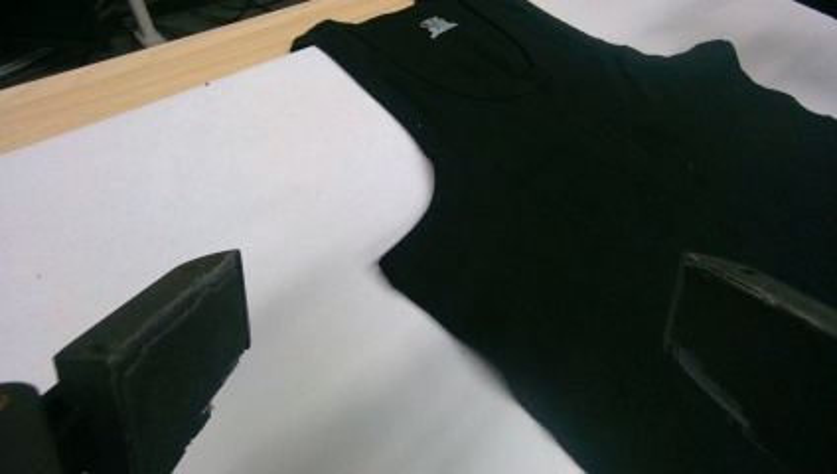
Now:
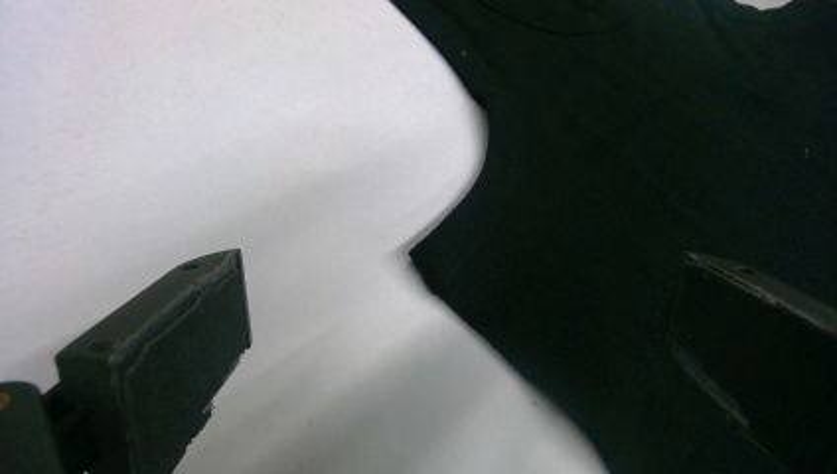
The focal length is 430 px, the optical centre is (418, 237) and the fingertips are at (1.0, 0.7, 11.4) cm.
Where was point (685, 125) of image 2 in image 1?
[590, 157]
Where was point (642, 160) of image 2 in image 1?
[552, 188]
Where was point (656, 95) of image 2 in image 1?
[568, 137]
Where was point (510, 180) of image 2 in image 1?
[449, 211]
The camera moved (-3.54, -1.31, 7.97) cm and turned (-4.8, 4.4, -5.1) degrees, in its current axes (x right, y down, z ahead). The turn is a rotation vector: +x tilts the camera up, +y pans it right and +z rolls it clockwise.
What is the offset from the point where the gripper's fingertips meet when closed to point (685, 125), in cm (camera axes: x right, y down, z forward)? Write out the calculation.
Same point in image 1: (590, 157)
Lens distortion: small
With the camera's turn undone = (590, 157) rotated by (4.8, -4.4, 5.1) degrees = (563, 136)
Parallax in x = 563 - 685 = -122 px
Pixels from centre = 563 - 418 = 145 px
Depth = (focal length * move right - pixels from centre * move ahead) / parallax = (430 * (-3.54) - 145 * 7.97) / (-122) = (-1522.2 - 1155.65) / (-122) = -2677.85 / (-122) = 21.9 cm
Right of the camera: about 13.7 cm
Down from the camera: about -5.8 cm
From the fingertips = (right, down, depth) - fingertips = (13.7, -5.8, 21.9) - (1.0, 0.7, 11.4) = (12.7, -6.5, 10.5) cm
Between the fingers? no
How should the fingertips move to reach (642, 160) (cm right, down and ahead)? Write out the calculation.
Same point in image 1: (552, 188)
Lens distortion: small
With the camera's turn undone = (552, 188) rotated by (4.8, -4.4, 5.1) degrees = (523, 163)
Parallax in x = 523 - 642 = -119 px
Pixels from centre = 523 - 418 = 105 px
Depth = (focal length * move right - pixels from centre * move ahead) / parallax = (430 * (-3.54) - 105 * 7.97) / (-119) = (-1522.2 - 836.85) / (-119) = -2359.05 / (-119) = 19.8 cm
Right of the camera = (x - centre x) * depth / focal length = (642 - 418) * 19.8 / 430 = 10.3 cm
Down from the camera = (y - centre y) * depth / focal length = (160 - 237) * 19.8 / 430 = -3.5 cm
From the fingertips = (right, down, depth) - fingertips = (10.3, -3.5, 19.8) - (1.0, 0.7, 11.4) = (9.3, -4.2, 8.4) cm
Between the fingers? no
